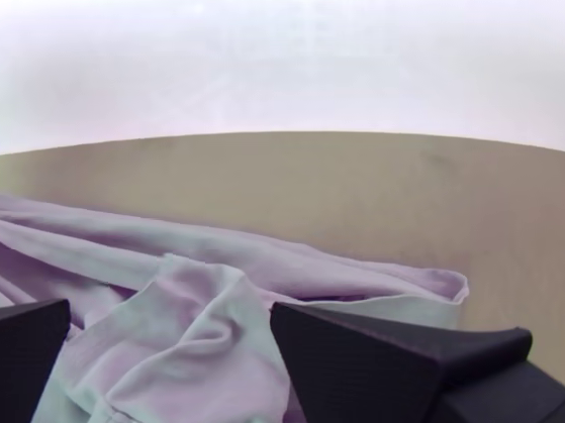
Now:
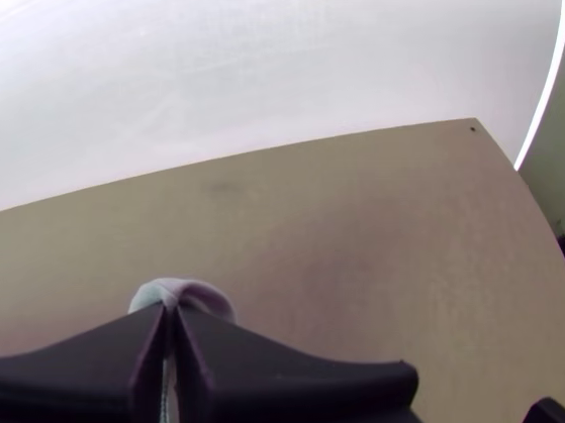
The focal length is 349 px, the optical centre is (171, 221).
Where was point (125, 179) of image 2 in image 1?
[352, 132]
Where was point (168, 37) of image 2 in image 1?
[424, 20]
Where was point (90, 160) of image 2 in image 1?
[314, 105]
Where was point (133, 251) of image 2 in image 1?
[382, 199]
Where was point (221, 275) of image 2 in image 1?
[459, 232]
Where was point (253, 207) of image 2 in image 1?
[467, 183]
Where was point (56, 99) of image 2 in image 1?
[311, 35]
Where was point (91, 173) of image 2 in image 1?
[310, 118]
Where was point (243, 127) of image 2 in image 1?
[443, 115]
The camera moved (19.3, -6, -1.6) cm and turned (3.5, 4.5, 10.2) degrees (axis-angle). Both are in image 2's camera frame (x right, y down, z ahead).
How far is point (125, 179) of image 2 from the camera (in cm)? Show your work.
Same point in image 1: (352, 132)
Lens distortion: too large to triangulate
Estimated depth ≈ 35.4 cm
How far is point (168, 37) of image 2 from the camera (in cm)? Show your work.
Same point in image 1: (424, 20)
Lens distortion: too large to triangulate
Estimated depth ≈ 27.3 cm
